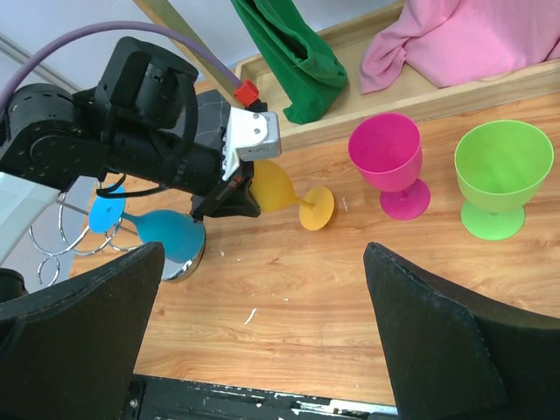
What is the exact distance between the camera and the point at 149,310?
134mm

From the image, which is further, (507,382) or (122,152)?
(122,152)

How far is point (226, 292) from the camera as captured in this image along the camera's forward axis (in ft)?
2.037

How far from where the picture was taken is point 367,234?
539 mm

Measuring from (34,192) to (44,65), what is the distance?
0.847 m

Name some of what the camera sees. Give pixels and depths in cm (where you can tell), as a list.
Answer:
- red plug (247, 92): 32.3 cm
- rack (179, 270): 66.8 cm
- purple cable (150, 24)

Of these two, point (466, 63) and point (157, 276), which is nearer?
point (157, 276)

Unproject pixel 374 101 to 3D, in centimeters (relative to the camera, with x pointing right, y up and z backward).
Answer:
(17.7, 19.4, -61.6)

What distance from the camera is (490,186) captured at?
415 millimetres

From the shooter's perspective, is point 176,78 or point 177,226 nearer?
point 176,78

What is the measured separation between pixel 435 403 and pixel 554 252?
1.480 ft

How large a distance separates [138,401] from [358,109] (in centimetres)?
66.9

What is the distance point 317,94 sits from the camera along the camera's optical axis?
0.593m

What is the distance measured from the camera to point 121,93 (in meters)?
0.289

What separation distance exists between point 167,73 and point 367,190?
379mm

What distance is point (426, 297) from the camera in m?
0.090

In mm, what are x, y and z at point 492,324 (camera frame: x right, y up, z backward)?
(41, -22, -64)

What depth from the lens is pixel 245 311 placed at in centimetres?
58.8
